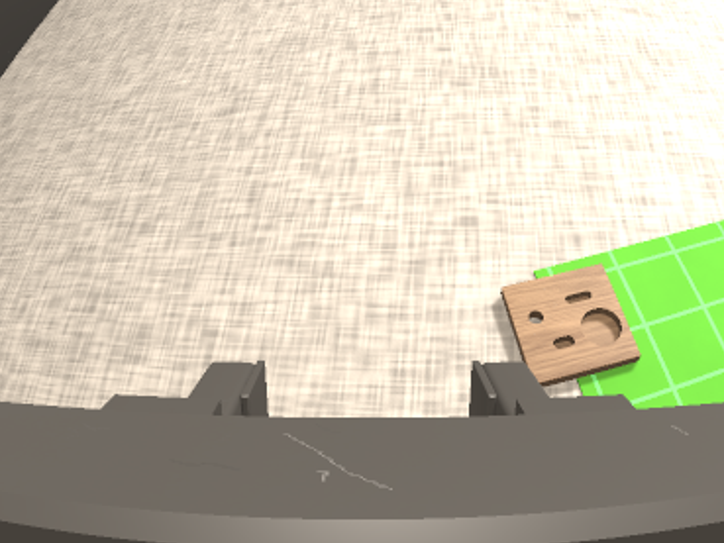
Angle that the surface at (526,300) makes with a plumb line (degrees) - 89 deg
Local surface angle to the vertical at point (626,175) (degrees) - 90 deg
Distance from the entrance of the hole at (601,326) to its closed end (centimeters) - 0.9 cm
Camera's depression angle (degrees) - 55 deg
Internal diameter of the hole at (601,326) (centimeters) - 3.3 cm
